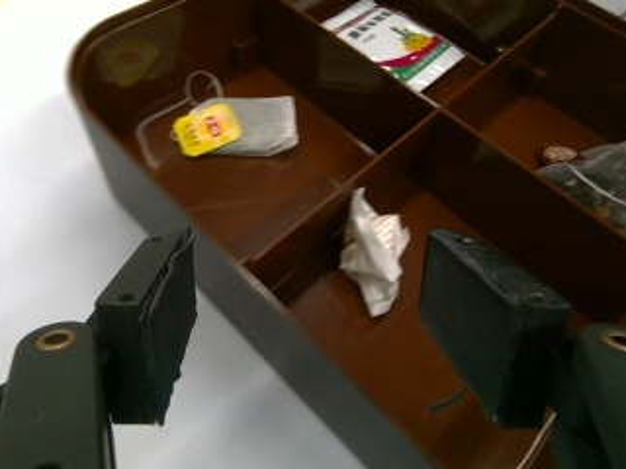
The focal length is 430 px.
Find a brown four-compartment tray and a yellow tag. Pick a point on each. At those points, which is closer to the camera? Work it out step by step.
Brown four-compartment tray: pixel (570, 81), depth ≈ 25.2 cm
Yellow tag: pixel (206, 129), depth ≈ 22.6 cm
Compare the depths: 22.6 < 25.2
Answer: yellow tag
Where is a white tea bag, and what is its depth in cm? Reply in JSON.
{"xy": [376, 237], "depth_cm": 16.8}
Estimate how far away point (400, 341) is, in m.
0.19
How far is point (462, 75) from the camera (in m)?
0.28
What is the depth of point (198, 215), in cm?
20.7
